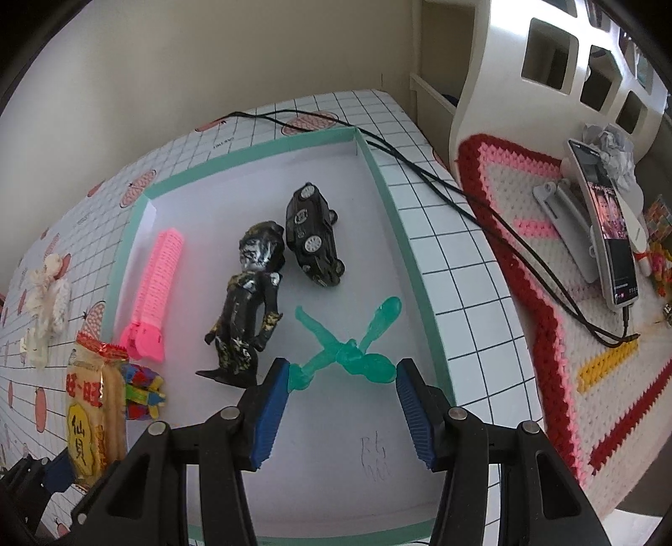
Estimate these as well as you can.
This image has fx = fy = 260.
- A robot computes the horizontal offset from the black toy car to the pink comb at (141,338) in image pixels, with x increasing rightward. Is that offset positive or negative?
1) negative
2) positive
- 1)
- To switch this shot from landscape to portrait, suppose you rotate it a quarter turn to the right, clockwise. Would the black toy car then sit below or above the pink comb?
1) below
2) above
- 1)
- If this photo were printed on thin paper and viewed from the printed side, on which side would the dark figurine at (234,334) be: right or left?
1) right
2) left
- 2)
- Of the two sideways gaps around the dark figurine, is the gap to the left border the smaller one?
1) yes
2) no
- 1)
